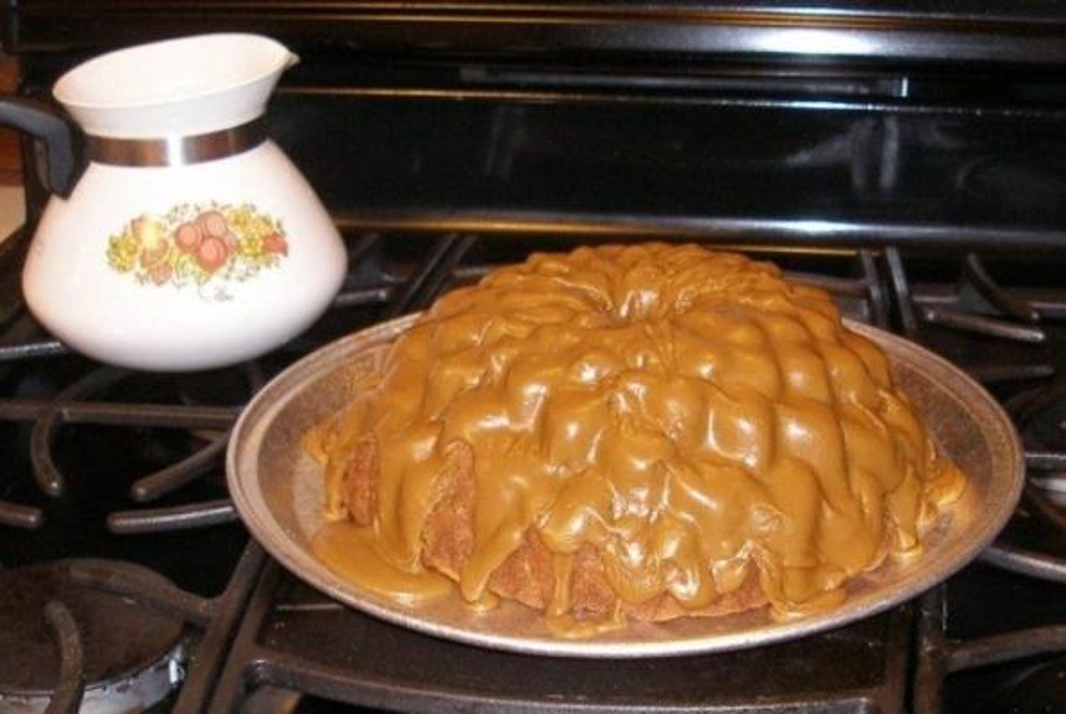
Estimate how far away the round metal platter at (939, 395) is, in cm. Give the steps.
Endpoints: (225, 479), (1022, 489)
True size ≈ 33.6 cm
Apparent size = √((1022 - 225)² + (489 - 479)²) = 797 px
Focal length ≈ 2320 px
Distance from the camera = focal length · true size / apparent size = 2320 · 33.6 / 797 = 97.8 cm
